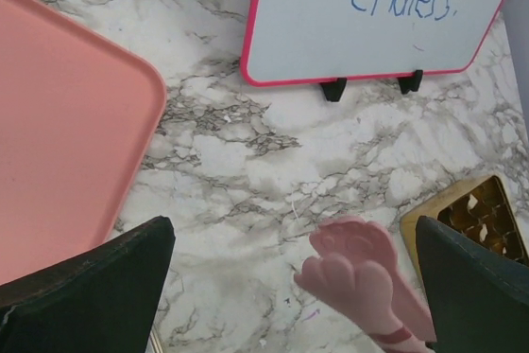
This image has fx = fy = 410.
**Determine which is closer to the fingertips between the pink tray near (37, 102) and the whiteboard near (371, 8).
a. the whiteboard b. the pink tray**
b

